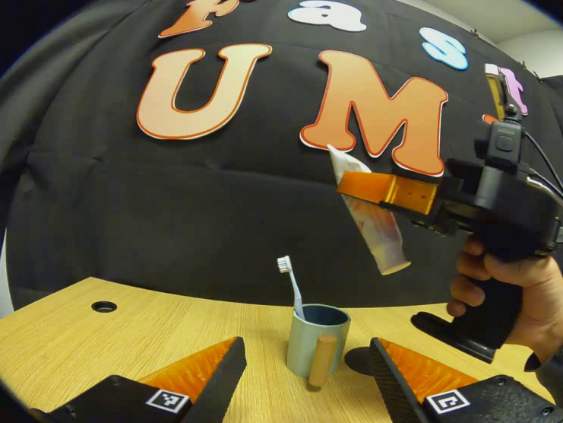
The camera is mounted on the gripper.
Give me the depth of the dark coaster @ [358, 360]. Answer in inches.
12.2
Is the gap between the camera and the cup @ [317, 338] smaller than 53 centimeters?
yes
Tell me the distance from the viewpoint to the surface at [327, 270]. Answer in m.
0.538
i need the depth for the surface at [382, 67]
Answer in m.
0.492
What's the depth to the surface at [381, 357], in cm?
10.2
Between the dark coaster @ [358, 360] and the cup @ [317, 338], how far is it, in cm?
15.0
